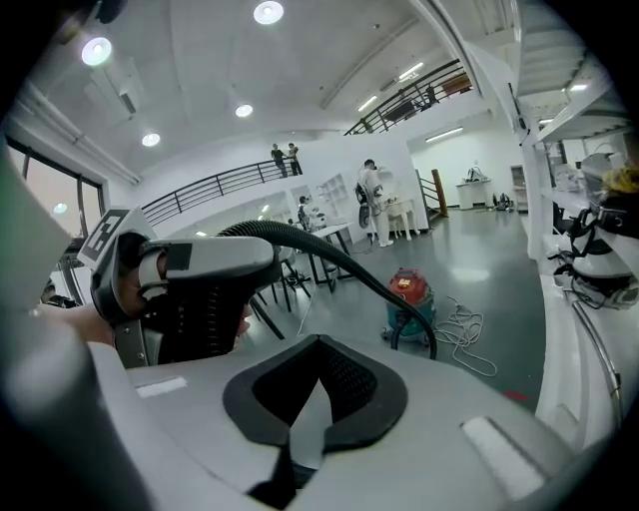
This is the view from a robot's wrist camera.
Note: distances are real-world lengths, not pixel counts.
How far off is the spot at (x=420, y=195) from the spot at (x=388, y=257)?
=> 155.7 centimeters
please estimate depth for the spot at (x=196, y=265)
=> 8.3 centimeters
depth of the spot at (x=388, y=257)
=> 231.2 centimeters
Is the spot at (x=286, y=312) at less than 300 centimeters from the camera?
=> yes
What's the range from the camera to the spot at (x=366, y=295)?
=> 159.5 centimeters
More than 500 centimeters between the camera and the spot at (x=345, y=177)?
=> no
